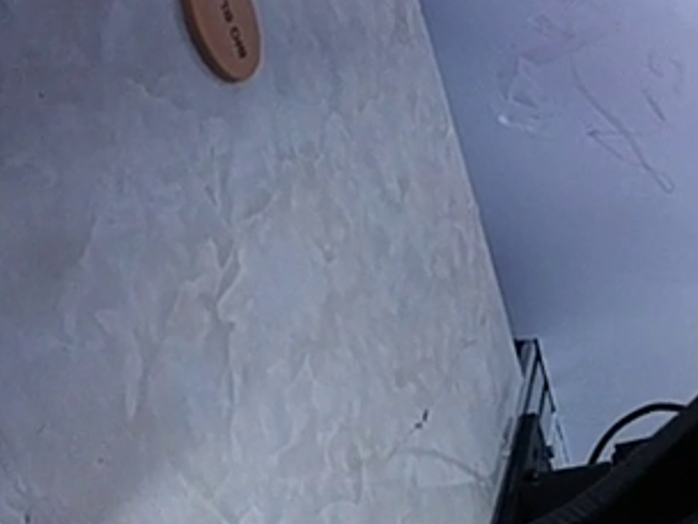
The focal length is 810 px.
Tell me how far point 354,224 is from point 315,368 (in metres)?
0.089

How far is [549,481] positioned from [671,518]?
41.2 centimetres

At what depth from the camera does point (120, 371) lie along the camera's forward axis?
0.194 m

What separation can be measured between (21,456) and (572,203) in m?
0.565

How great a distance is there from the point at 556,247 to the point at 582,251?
0.072 ft

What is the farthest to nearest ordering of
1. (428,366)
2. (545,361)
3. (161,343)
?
(545,361)
(428,366)
(161,343)

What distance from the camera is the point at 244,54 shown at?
0.935 ft

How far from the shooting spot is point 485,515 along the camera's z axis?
451mm

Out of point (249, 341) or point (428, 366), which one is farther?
point (428, 366)

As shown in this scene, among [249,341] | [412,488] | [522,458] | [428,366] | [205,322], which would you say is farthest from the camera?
[522,458]

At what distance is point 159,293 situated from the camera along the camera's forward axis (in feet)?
0.708

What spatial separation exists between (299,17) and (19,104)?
195 mm

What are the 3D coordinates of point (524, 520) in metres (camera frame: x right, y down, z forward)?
(0.107, 0.161, 0.478)

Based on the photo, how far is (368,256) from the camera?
1.207 ft

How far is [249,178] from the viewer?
0.913 feet

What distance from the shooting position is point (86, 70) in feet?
0.669

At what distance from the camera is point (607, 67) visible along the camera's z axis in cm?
60.9

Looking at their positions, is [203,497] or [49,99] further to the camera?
[203,497]

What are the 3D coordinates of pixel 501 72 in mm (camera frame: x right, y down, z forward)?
(120, -153, 631)

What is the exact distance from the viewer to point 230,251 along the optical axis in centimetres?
25.5

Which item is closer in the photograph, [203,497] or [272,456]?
[203,497]

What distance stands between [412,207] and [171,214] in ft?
0.773

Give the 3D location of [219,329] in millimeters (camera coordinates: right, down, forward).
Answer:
(-39, 20, 241)
